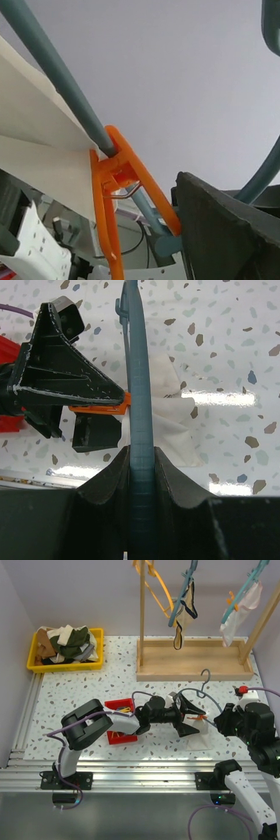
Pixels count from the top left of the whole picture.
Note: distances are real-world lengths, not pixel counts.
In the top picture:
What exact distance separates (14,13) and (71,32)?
1.460 feet

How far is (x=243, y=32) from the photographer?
0.51 metres

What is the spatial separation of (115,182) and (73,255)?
1.327 ft

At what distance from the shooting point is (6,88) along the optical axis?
0.12 m

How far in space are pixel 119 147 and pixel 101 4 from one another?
1.299 feet

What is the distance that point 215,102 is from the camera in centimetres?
58.6

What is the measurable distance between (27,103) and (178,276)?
36.5 cm

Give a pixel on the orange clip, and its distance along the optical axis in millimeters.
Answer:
(110, 196), 135 millimeters

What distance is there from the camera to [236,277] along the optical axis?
3.67 inches

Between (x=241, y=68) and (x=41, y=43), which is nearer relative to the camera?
(x=41, y=43)

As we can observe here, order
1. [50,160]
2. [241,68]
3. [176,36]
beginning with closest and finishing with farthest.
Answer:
[50,160] → [176,36] → [241,68]

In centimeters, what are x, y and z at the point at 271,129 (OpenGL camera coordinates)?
(23.4, 2.1, -62.6)

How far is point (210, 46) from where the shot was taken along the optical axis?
52.1 cm

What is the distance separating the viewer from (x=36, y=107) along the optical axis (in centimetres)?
12.6

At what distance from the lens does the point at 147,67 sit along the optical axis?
1.775ft

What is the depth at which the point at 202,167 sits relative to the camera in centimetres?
68.9

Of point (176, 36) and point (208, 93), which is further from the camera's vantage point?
point (208, 93)

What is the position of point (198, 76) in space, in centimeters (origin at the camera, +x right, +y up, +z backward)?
(9.5, 10.5, -55.4)
